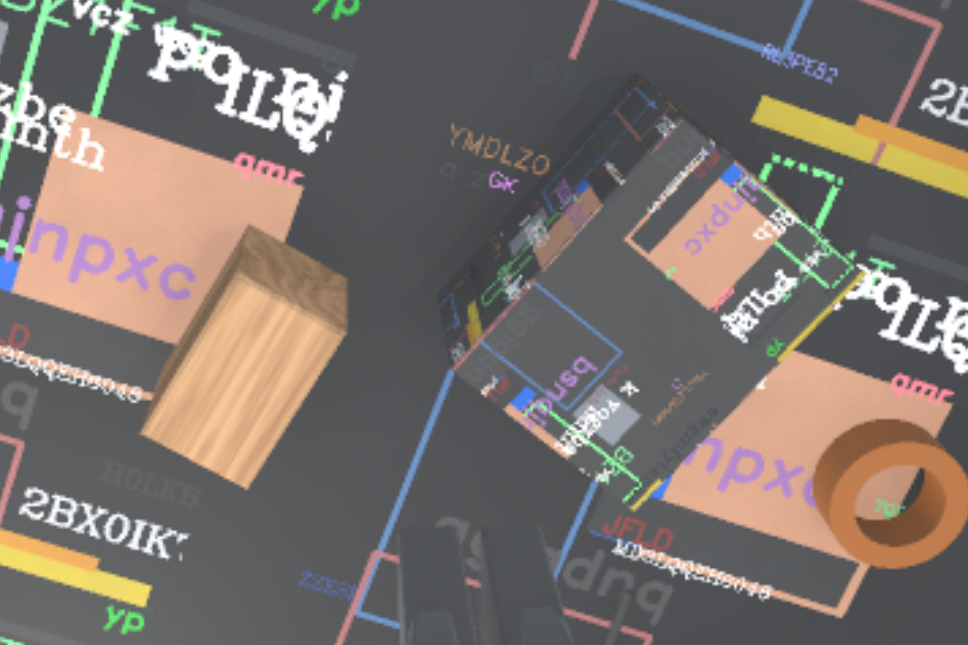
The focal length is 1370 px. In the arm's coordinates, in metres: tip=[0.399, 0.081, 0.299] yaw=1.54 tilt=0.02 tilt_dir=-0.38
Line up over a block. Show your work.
Block: pixel (248, 357)
Going straight down, the gripper lands at: (387, 29)
Offset right in the picture: about -0.045 m
Offset up in the picture: about -0.092 m
Picture right, in the arm's axes = (cos(yaw), sin(yaw)) = (cos(1.54), sin(1.54)) = (0.031, 1.000)
Picture up, in the arm's axes = (-sin(yaw), cos(yaw)) = (-1.000, 0.031)
Move = offset right * picture right + offset up * picture up = -0.045 * (0.031, 1.000) + (-0.092) * (-1.000, 0.031) = (0.091, -0.048) m
Target = tip + move = (0.399, 0.081) + (0.091, -0.048) = (0.490, 0.033) m
Length of the move = sqrt(0.091^2 + (-0.048)^2) = 0.103 m
Already lined up (within 0.02 m)? 0.103 >= 0.02, so no
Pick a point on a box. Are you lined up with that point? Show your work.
Box: pixel (637, 295)
Going straight down, the gripper lands at: (387, 29)
Offset right in the picture: about 0.071 m
Offset up in the picture: about -0.070 m
Picture right, in the arm's axes = (cos(yaw), sin(yaw)) = (cos(1.54), sin(1.54)) = (0.031, 1.000)
Picture up, in the arm's axes = (-sin(yaw), cos(yaw)) = (-1.000, 0.031)
Move = offset right * picture right + offset up * picture up = 0.071 * (0.031, 1.000) + (-0.070) * (-1.000, 0.031) = (0.072, 0.069) m
Target = tip + move = (0.399, 0.081) + (0.072, 0.069) = (0.471, 0.150) m
Length of the move = sqrt(0.072^2 + 0.069^2) = 0.100 m
Lined up (within 0.02 m)? 0.100 >= 0.02, so no
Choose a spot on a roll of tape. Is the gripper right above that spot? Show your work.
Roll of tape: pixel (909, 526)
Going straight down, the gripper lands at: (387, 29)
Offset right in the picture: about 0.185 m
Offset up in the picture: about -0.181 m
Picture right, in the arm's axes = (cos(yaw), sin(yaw)) = (cos(1.54), sin(1.54)) = (0.031, 1.000)
Picture up, in the arm's axes = (-sin(yaw), cos(yaw)) = (-1.000, 0.031)
Move = offset right * picture right + offset up * picture up = 0.185 * (0.031, 1.000) + (-0.181) * (-1.000, 0.031) = (0.187, 0.179) m
Target = tip + move = (0.399, 0.081) + (0.187, 0.179) = (0.586, 0.260) m
Length of the move = sqrt(0.187^2 + 0.179^2) = 0.259 m
Lined up (within 0.02 m)? 0.259 >= 0.02, so no
